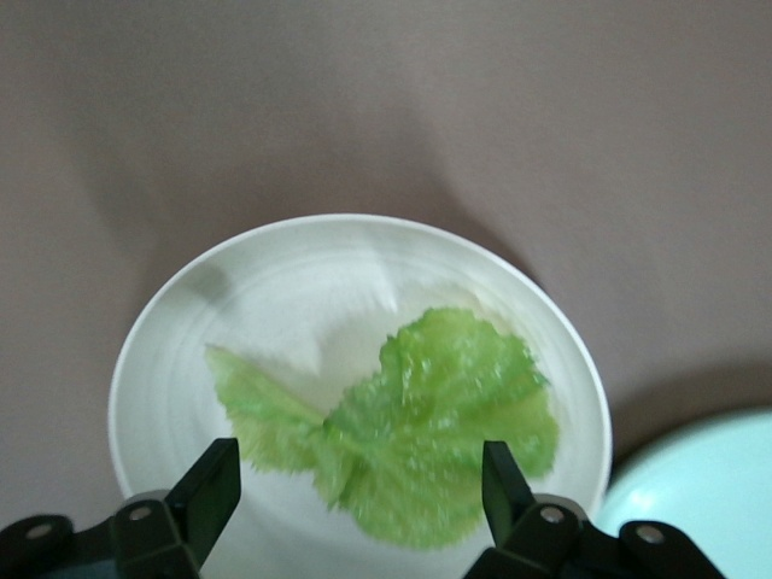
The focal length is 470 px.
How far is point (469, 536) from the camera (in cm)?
23.6
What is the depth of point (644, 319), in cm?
21.5
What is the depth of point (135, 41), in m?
0.19
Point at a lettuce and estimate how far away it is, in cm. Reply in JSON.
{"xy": [395, 457], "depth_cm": 22.3}
